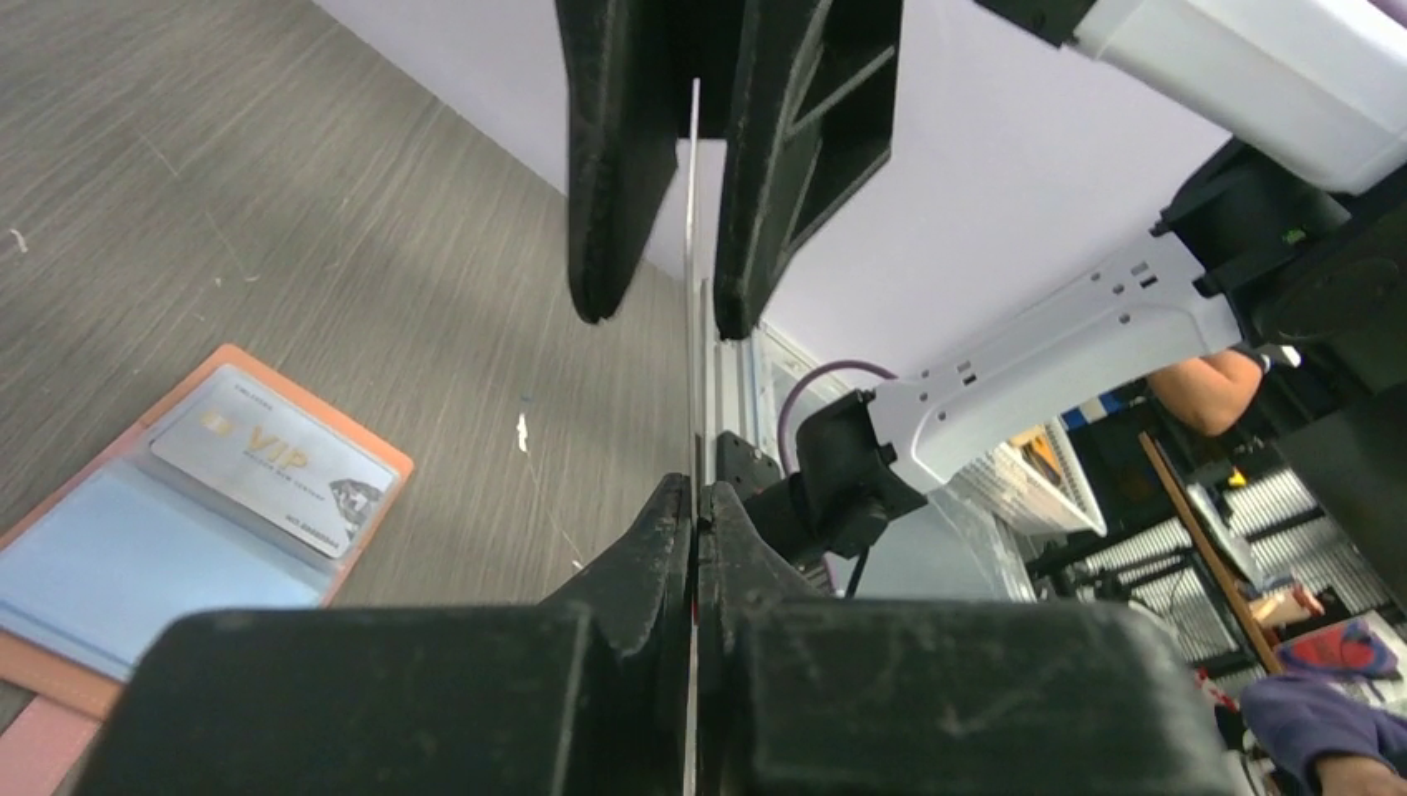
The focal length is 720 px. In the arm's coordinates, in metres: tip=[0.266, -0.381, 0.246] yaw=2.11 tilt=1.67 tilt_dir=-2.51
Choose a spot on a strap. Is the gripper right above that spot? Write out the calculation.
Strap: pixel (45, 738)
Spot straight below the gripper: (295, 794)
Error right in the picture ≈ -0.080 m
Error up in the picture ≈ -0.002 m
Picture right, in the arm's axes = (cos(yaw), sin(yaw)) = (cos(2.11), sin(2.11)) = (-0.513, 0.858)
Picture up, in the arm's axes = (-sin(yaw), cos(yaw)) = (-0.858, -0.513)
Move = error right × picture right + error up × picture up = -0.080 × (-0.513, 0.858) + (-0.002) × (-0.858, -0.513) = (0.043, -0.068) m
Goal = tip + move = (0.266, -0.381) + (0.043, -0.068) = (0.309, -0.449) m
Length of the move = √(0.043² + (-0.068)²) = 0.080 m
Lined up (within 0.02 m)? 0.080 ≥ 0.02, so no
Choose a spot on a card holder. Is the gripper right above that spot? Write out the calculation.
Card holder: pixel (218, 514)
Spot straight below the gripper: (295, 794)
Error right in the picture ≈ -0.073 m
Error up in the picture ≈ 0.086 m
Picture right, in the arm's axes = (cos(yaw), sin(yaw)) = (cos(2.11), sin(2.11)) = (-0.513, 0.858)
Picture up, in the arm's axes = (-sin(yaw), cos(yaw)) = (-0.858, -0.513)
Move = error right × picture right + error up × picture up = -0.073 × (-0.513, 0.858) + 0.086 × (-0.858, -0.513) = (-0.036, -0.107) m
Goal = tip + move = (0.266, -0.381) + (-0.036, -0.107) = (0.230, -0.488) m
Length of the move = √((-0.036)² + (-0.107)²) = 0.113 m
Lined up (within 0.02 m)? 0.113 ≥ 0.02, so no
